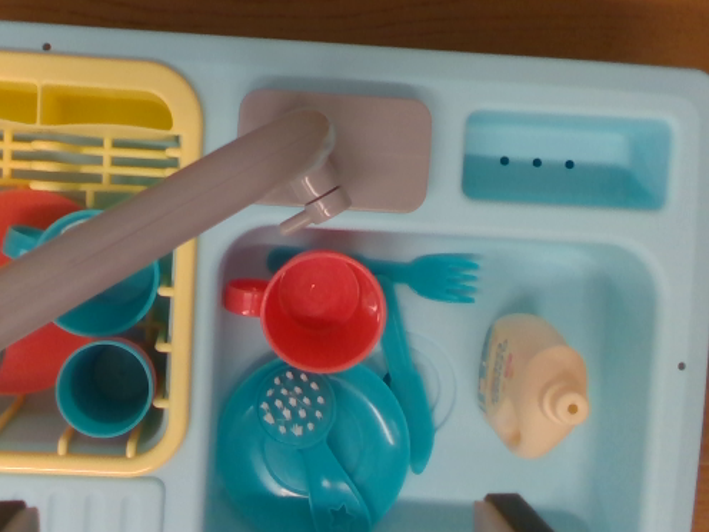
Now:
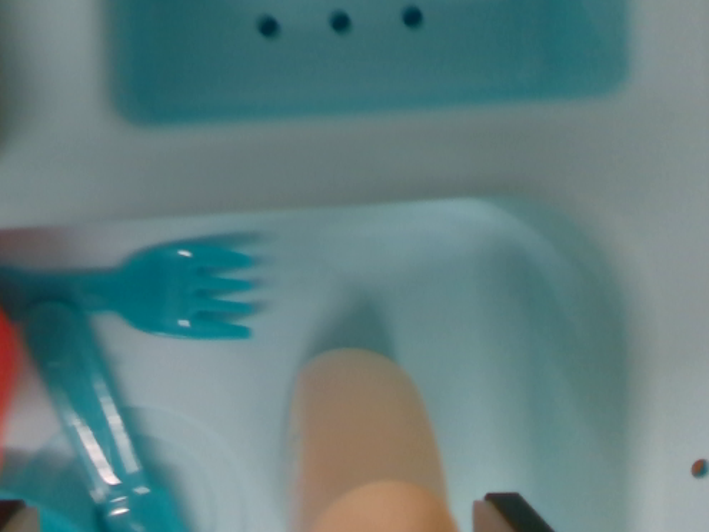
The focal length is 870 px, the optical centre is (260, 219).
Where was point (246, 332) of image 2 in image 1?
[472, 300]
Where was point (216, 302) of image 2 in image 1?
[458, 285]
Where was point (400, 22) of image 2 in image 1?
[564, 166]
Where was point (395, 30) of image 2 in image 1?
[561, 169]
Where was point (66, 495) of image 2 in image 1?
[371, 370]
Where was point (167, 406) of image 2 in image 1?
[424, 334]
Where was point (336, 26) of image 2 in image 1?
[535, 165]
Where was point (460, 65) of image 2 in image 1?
[590, 188]
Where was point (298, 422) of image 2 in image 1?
[501, 339]
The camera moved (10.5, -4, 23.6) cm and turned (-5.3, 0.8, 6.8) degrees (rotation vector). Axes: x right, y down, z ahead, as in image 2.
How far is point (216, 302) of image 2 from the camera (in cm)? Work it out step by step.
In image 1: (458, 285)
Lens distortion: small
Corrected for the turn = (458, 285) rotated by (5.3, -0.8, -6.8) degrees = (447, 181)
Disparity in x = 447 - 216 = 231 px
Pixels from centre = 447 - 260 = 187 px
Depth = (focal length · move right - pixels from centre · move ahead) / disparity = (870 · 10.5 - 187 · 23.6) / 231 = (9135 - 4413.2) / 231 = 4721.8 / 231 = 20.4 cm
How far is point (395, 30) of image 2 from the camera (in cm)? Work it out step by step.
In image 1: (561, 169)
Lens distortion: small
Corrected for the turn = (561, 169) rotated by (5.3, -0.8, -6.8) degrees = (538, 53)
Disparity in x = 538 - 395 = 143 px
Pixels from centre = 538 - 260 = 278 px
Depth = (focal length · move right - pixels from centre · move ahead) / disparity = (870 · 10.5 - 278 · 23.6) / 143 = (9135 - 6560.8) / 143 = 2574.2 / 143 = 18.0 cm
